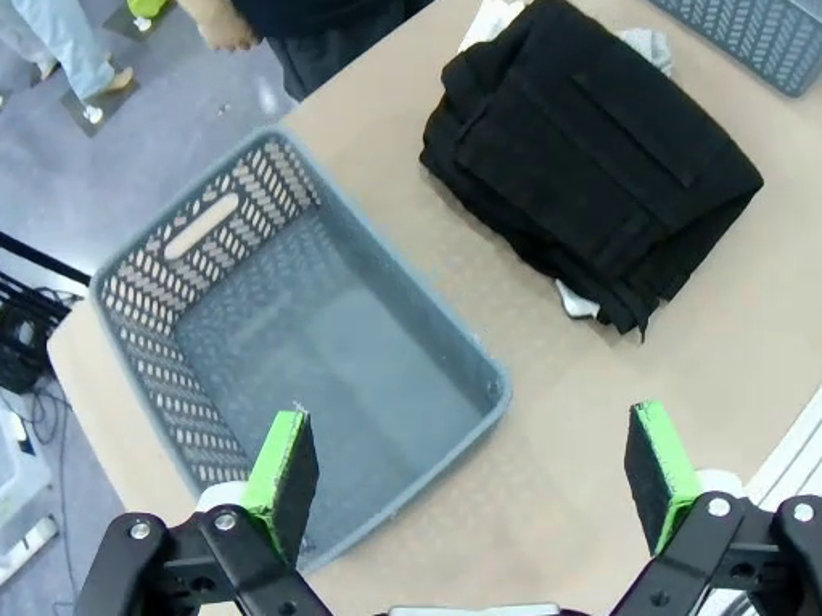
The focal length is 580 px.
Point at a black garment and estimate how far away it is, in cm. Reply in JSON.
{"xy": [560, 137], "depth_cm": 45.5}
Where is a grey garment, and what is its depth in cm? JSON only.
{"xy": [314, 57], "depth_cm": 87.4}
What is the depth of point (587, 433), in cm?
45.5
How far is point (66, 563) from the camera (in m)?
1.229
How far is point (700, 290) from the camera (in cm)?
49.2
